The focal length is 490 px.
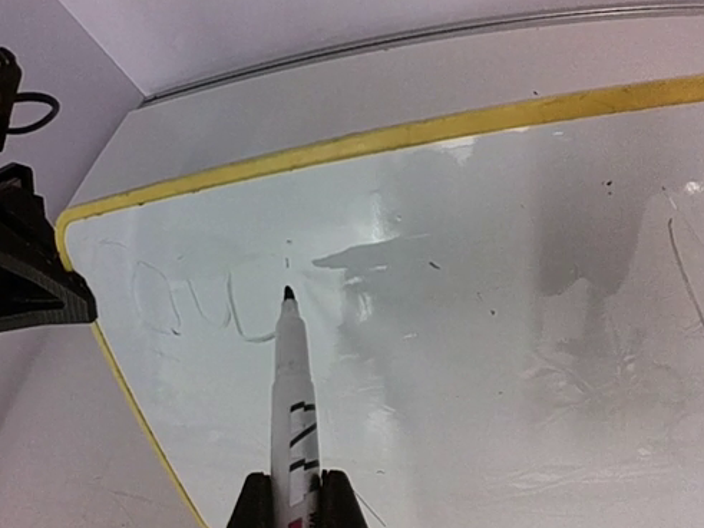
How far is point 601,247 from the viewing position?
4.56 inches

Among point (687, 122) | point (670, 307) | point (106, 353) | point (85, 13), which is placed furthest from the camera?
point (85, 13)

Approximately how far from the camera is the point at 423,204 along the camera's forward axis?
12.6 centimetres

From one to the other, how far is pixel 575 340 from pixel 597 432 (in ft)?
0.124

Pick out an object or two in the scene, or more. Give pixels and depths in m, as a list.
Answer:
- marker [293, 390]: 0.111 m

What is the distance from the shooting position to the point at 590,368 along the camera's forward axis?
132 mm

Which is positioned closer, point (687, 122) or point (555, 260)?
point (687, 122)

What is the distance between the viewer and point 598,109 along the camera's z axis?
100 mm

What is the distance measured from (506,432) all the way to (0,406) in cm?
57.0

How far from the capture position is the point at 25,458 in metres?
0.399

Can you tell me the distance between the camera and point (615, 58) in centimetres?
35.8

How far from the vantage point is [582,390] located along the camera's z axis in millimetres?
136

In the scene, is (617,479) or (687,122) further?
(617,479)

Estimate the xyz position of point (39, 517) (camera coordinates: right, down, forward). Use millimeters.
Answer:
(-279, 240, 350)

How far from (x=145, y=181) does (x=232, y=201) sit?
49.2cm

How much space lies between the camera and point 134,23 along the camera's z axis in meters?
0.637

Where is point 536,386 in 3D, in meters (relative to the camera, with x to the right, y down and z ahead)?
(0.056, 0.037, 0.140)

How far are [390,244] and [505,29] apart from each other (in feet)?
1.424
